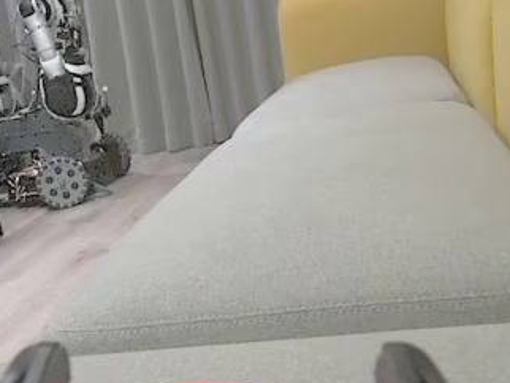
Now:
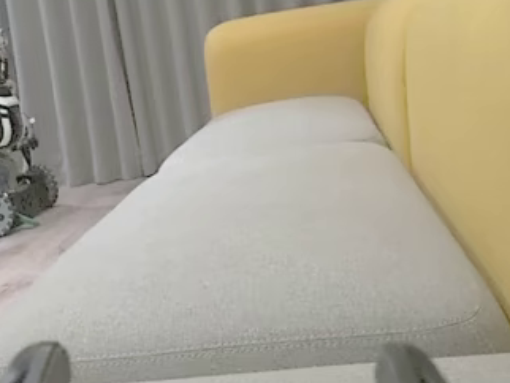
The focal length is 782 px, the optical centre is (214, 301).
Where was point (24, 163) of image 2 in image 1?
[97, 132]
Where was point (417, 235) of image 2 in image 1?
[508, 195]
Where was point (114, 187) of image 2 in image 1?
[187, 154]
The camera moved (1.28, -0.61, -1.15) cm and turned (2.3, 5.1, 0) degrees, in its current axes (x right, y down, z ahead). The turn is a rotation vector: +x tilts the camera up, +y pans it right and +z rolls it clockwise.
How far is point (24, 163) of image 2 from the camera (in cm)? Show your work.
Match in image 1: (97, 132)
Lens distortion: small
Without the rotation = (97, 132) rotated by (-2.3, -5.1, 0) degrees = (26, 162)
Disparity in x = 26 - 24 = 2 px, too small to triangulate
Depth by eye ≈ 329.4 cm
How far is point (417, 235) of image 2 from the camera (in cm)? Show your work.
Match in image 1: (508, 195)
Lens distortion: small
Without the rotation = (508, 195) rotated by (-2.3, -5.1, 0) degrees = (430, 229)
Disparity in x = 430 - 417 = 13 px
Pixels from centre = 430 - 214 = 216 px
Depth = (focal length * move right - pixels from centre * move ahead) / disparity = (782 * 1.28 - 216 * (-1.15)) / 13 = (1000.96 - (-248.4)) / 13 = 1249.36 / 13 = 96.1 cm
